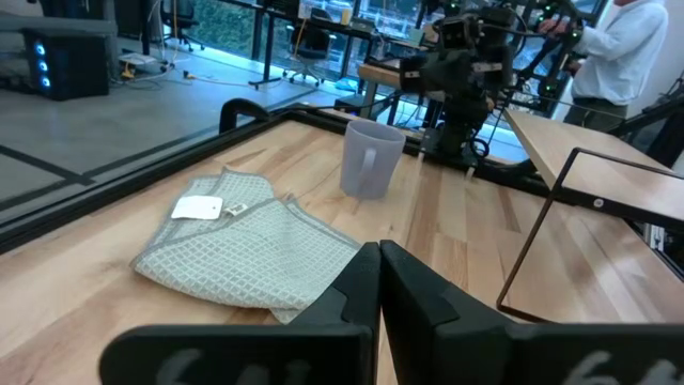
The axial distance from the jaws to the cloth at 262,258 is eighteen centimetres.
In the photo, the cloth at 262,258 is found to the left of the gripper.
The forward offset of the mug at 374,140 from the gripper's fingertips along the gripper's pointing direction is thirty-seven centimetres.
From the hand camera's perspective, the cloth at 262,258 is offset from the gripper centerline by eleven centimetres down.
